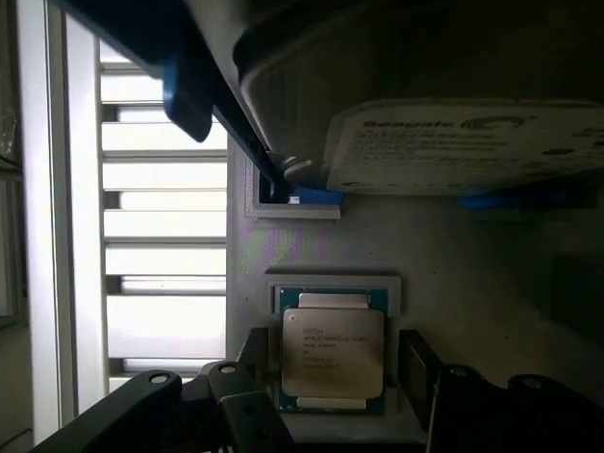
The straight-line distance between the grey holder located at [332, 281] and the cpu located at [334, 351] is 2.9 cm.
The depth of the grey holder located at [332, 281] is 15.8 cm.
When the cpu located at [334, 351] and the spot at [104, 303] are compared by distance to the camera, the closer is the cpu located at [334, 351].
